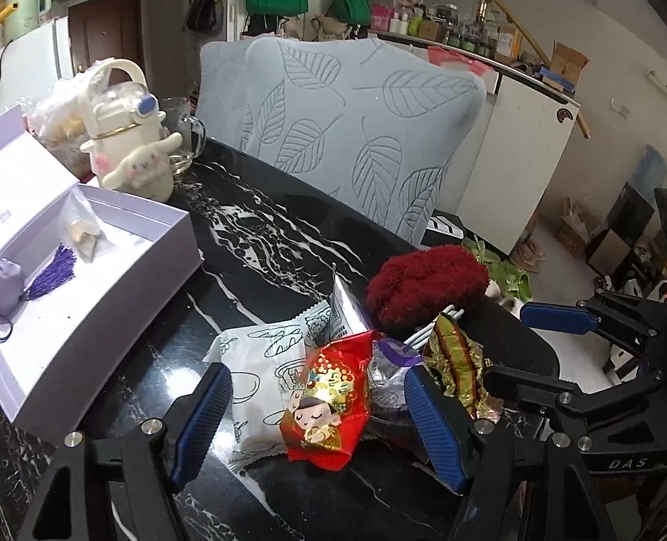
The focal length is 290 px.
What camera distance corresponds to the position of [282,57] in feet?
1.44

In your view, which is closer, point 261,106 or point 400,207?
point 400,207

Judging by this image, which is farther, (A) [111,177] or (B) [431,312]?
(A) [111,177]

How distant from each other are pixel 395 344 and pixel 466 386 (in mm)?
51

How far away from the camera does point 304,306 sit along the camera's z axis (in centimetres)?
24.0

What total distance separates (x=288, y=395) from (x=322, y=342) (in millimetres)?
45

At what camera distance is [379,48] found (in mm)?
403

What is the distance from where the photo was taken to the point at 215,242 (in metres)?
0.28

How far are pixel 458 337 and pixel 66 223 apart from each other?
1.292 ft

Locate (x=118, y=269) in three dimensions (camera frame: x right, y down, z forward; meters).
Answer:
(-0.216, -0.004, 0.238)

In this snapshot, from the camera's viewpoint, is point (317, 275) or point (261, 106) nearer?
point (317, 275)

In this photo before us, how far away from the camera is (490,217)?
1.42 m

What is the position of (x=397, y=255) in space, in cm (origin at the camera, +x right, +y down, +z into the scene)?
(6.7, -1.7, 30.1)

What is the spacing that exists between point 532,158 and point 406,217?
46.75 inches

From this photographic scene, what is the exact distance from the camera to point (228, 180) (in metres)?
0.37

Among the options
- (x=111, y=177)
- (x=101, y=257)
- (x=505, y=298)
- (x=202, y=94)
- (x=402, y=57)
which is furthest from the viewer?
(x=505, y=298)

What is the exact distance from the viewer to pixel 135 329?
0.19m

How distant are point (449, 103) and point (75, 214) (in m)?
0.49

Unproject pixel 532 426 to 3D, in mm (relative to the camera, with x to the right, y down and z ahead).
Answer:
(170, 126, 177)

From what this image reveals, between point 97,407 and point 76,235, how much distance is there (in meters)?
0.20

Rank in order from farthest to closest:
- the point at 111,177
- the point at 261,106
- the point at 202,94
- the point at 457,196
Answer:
1. the point at 457,196
2. the point at 202,94
3. the point at 261,106
4. the point at 111,177

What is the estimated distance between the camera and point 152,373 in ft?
0.58

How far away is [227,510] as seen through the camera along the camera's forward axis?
123 mm
